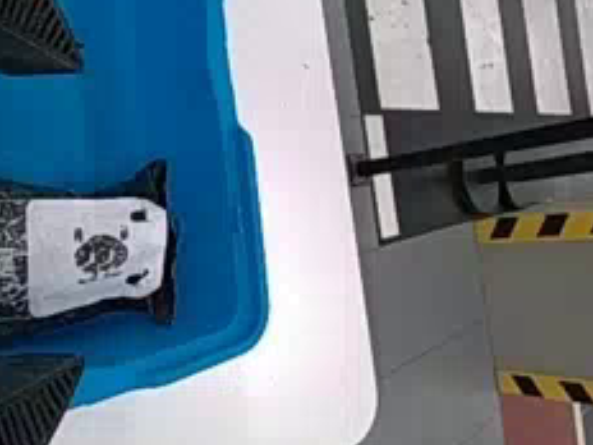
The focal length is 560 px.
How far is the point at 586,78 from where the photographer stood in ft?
11.834

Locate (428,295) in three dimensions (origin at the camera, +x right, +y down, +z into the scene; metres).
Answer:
(0.461, 0.255, 1.979)

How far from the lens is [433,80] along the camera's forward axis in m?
2.149

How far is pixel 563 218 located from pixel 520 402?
78.3cm

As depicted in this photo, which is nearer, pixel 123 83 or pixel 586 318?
pixel 123 83

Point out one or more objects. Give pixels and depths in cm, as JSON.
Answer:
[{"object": "white label", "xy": [98, 254], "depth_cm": 25.9}]

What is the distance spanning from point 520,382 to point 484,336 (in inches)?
8.67

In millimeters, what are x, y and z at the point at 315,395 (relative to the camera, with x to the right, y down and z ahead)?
(15, 136, 443)

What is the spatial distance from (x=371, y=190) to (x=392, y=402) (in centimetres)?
68.1

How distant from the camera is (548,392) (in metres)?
2.157

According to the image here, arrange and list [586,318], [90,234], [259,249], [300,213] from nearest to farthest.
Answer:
[90,234] → [259,249] → [300,213] → [586,318]

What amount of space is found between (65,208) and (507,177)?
220.2cm

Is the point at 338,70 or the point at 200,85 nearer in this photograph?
the point at 200,85

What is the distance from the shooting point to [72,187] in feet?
1.012

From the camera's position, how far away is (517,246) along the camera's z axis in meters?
2.167

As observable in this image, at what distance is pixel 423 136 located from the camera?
6.776 ft

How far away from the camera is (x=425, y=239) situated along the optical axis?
78.68 inches

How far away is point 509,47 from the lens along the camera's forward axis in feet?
8.919
